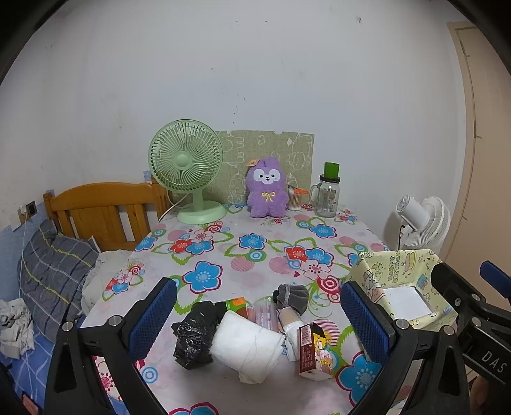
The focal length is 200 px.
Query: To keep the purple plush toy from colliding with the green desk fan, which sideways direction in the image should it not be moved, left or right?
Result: left
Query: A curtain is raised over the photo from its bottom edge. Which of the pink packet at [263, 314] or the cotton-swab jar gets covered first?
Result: the pink packet
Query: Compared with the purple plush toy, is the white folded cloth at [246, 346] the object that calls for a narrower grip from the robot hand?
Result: yes
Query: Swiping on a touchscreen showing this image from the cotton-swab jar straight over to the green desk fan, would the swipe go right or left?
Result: left
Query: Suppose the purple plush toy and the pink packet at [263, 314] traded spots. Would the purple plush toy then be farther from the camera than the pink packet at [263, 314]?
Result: no
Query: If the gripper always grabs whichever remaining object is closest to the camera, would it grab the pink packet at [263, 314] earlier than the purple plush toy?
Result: yes
